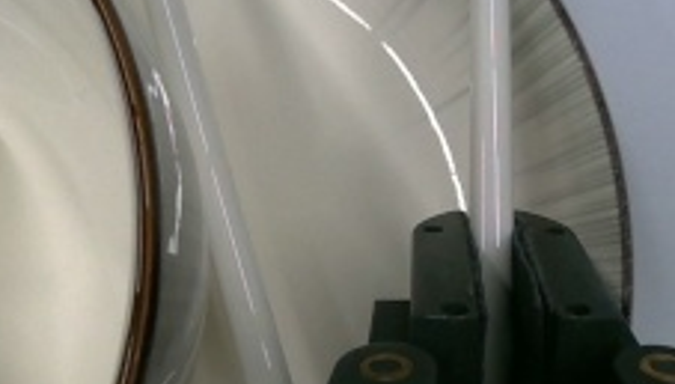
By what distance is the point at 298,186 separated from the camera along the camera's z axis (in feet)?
0.437

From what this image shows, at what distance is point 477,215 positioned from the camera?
9.6 centimetres

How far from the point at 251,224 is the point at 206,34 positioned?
1.56 inches

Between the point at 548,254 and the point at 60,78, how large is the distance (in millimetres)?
102

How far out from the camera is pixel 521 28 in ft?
0.344

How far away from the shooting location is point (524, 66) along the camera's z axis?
10.5cm

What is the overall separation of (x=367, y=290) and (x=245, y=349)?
0.026 m

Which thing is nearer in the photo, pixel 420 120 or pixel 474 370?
pixel 474 370

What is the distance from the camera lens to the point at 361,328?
12.7 cm

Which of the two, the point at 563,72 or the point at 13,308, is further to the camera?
the point at 13,308

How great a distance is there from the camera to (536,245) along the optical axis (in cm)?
8.8

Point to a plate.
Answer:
(560,78)

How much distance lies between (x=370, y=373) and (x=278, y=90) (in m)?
0.079

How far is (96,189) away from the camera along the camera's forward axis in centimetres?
13.5

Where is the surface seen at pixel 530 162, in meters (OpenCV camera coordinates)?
(0.031, -0.005, 0.100)

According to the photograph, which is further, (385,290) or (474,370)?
(385,290)

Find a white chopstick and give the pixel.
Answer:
(489, 66)

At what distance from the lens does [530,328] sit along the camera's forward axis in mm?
79

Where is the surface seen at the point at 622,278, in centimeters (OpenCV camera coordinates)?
(4.4, 1.3, 9.4)
